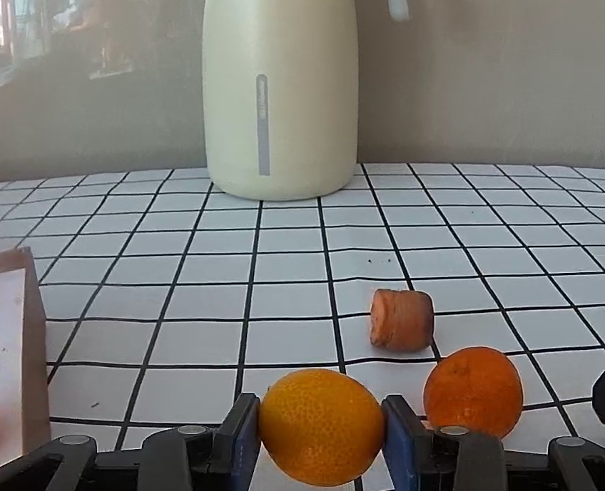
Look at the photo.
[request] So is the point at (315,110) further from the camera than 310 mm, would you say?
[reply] Yes
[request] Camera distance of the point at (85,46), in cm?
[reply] Depth: 50.3 cm.
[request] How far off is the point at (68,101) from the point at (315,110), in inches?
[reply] About 11.5 in apart.
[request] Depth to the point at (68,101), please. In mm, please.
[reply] The depth is 526 mm.
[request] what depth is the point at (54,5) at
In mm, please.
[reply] The camera is 483 mm from the point at (54,5).
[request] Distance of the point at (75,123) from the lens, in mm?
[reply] Roughly 536 mm.
